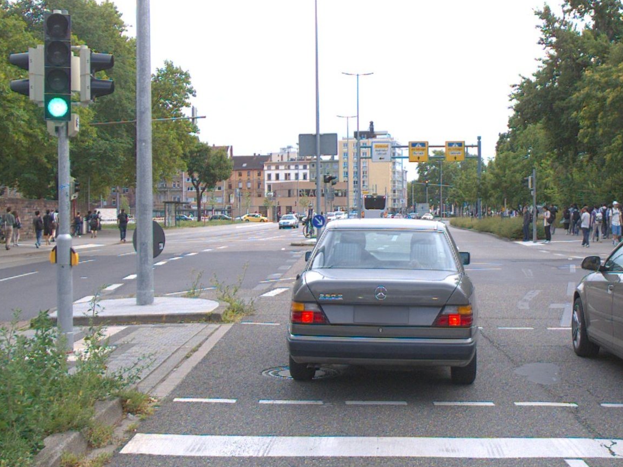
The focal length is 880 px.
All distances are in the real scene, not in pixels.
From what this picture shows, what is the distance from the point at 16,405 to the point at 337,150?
115ft

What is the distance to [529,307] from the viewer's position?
14.1 metres

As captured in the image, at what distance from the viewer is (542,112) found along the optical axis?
213 feet

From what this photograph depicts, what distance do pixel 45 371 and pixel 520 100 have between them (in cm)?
6194

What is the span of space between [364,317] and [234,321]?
17.9 feet

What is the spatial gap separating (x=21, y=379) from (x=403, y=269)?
10.3 feet

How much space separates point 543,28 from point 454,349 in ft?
203

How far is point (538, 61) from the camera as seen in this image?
2778 inches

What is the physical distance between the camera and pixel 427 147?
252 feet

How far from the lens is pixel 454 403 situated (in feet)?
23.1

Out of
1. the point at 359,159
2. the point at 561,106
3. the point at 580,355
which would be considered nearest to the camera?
the point at 580,355

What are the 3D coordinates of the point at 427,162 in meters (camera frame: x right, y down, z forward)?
(10.27, -6.00, 76.76)

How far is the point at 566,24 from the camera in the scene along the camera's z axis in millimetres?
61311

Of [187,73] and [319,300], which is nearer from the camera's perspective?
[319,300]

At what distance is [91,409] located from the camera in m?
5.95

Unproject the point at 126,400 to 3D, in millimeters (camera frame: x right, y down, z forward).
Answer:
(-1372, 1182, 6684)

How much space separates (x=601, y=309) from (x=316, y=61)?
31730 mm

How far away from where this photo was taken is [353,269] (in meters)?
7.34

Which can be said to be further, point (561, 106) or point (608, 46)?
point (561, 106)

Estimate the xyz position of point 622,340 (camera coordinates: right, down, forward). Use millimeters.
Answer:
(2879, 945, 7982)

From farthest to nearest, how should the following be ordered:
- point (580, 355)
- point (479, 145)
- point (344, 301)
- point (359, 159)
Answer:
point (479, 145), point (359, 159), point (580, 355), point (344, 301)

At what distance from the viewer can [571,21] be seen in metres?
67.4

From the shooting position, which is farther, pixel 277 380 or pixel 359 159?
pixel 359 159
